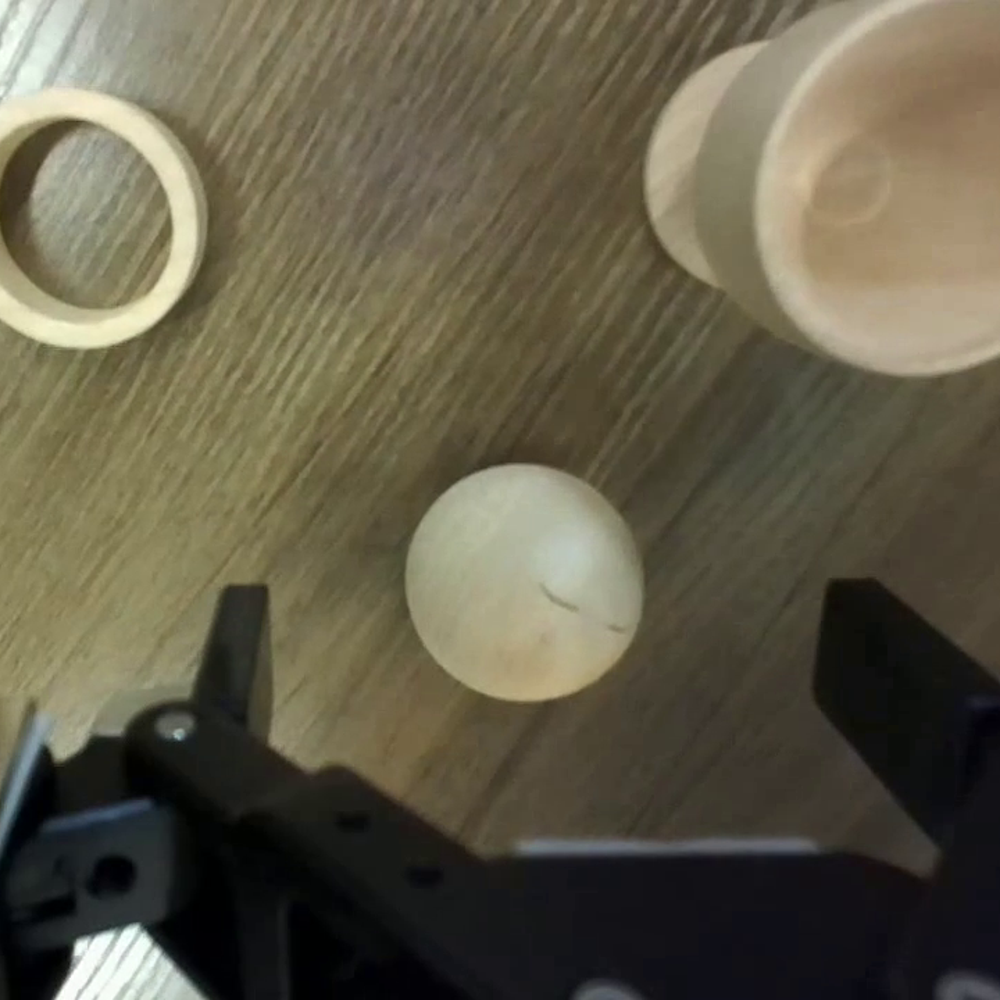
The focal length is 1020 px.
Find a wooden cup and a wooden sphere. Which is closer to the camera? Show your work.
Wooden cup: pixel (897, 147), depth ≈ 13.4 cm
Wooden sphere: pixel (521, 553), depth ≈ 16.7 cm
Comparison: 13.4 < 16.7
Closer: wooden cup
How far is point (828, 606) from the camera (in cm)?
16.1
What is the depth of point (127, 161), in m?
0.175
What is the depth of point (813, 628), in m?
0.210
